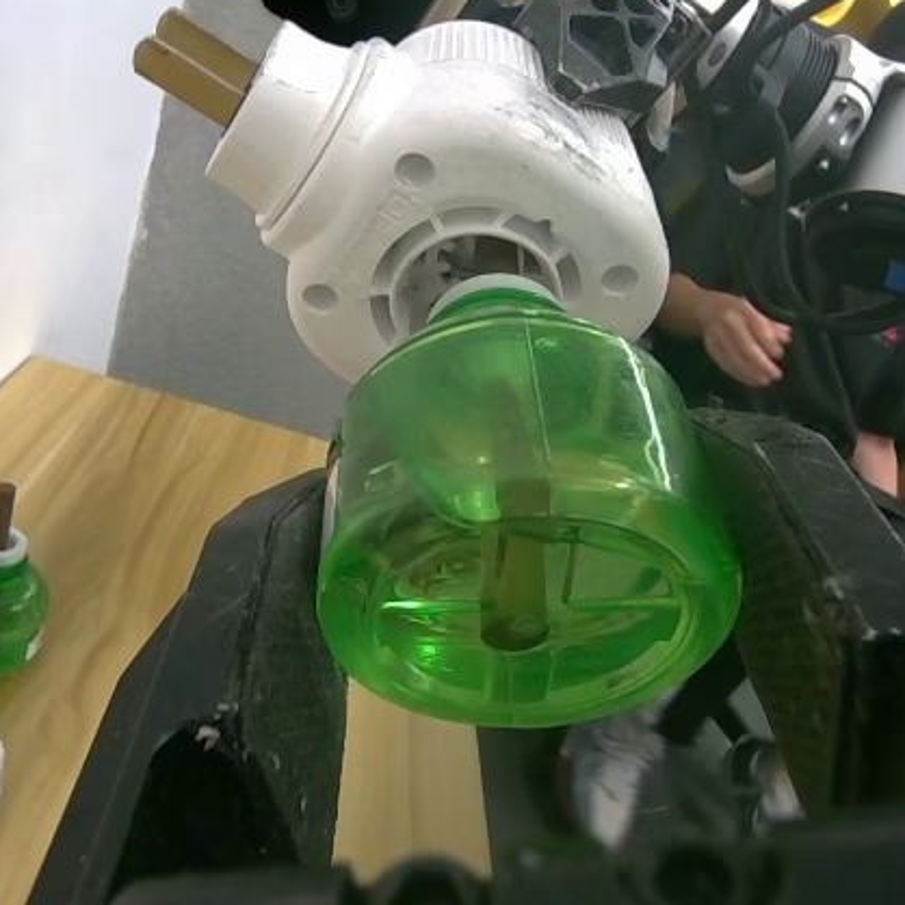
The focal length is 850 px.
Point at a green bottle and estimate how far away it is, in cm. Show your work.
Position in the image: (529, 568)
Edge pixels: (322, 571), (695, 444)
Size in pixels = sqrt((695 - 322)**2 + (571 - 444)**2) = 394 px
True size ~ 3.9 cm
Depth = focal length * true size / size in pixels = 850 * 3.9 / 394 = 8.4 cm
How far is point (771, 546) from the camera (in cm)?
7.4
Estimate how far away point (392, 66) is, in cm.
12.1
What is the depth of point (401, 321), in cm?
13.2
